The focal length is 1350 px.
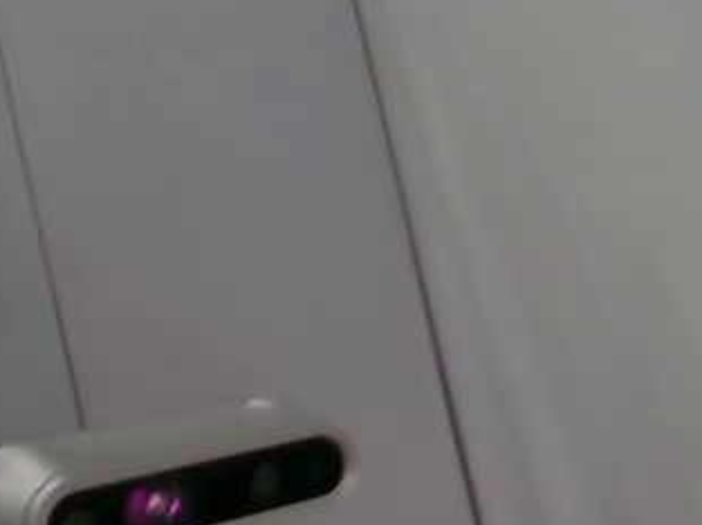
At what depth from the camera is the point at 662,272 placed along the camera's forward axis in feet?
2.884

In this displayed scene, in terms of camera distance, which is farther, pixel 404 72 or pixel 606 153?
pixel 404 72

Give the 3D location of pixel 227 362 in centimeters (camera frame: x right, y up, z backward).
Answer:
(-10.7, -8.6, -121.5)

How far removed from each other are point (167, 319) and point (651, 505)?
0.461 metres

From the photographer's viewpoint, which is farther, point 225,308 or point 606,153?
point 225,308

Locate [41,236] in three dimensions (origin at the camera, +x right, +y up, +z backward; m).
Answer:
(-0.265, 0.024, -1.209)

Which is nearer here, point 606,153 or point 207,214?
point 606,153

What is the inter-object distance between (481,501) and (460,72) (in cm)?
41.4

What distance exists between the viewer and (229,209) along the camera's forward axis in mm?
1216

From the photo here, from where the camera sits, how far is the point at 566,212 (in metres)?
0.982

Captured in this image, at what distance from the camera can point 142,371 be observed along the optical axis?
3.968ft

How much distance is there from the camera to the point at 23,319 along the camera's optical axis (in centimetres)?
120.3

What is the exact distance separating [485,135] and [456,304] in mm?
198

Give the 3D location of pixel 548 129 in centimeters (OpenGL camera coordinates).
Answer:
(14.3, 9.7, -97.4)

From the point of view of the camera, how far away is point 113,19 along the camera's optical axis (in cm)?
121.4

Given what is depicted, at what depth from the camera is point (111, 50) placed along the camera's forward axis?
1.213m

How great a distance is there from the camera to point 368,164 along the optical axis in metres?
1.223

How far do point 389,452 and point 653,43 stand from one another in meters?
0.531

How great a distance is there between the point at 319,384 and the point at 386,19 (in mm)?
333

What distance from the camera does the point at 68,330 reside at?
1.208 meters

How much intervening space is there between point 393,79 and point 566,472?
1.287 feet
